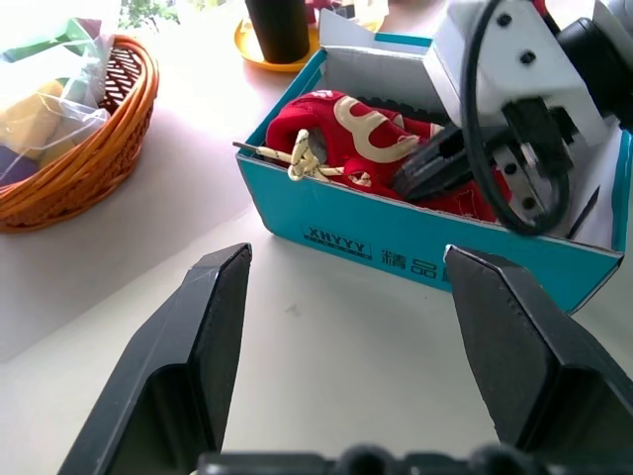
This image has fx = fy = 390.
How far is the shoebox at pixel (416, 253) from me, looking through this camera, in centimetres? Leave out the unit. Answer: 23.1
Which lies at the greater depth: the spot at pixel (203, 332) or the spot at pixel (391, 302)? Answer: spot at pixel (391, 302)
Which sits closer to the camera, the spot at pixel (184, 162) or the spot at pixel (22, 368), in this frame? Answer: spot at pixel (22, 368)
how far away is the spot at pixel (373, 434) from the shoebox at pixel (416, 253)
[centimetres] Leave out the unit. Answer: 10.3
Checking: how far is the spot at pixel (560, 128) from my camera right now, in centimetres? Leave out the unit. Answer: 16.1
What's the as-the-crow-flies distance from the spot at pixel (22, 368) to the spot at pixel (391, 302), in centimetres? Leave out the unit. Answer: 25.4
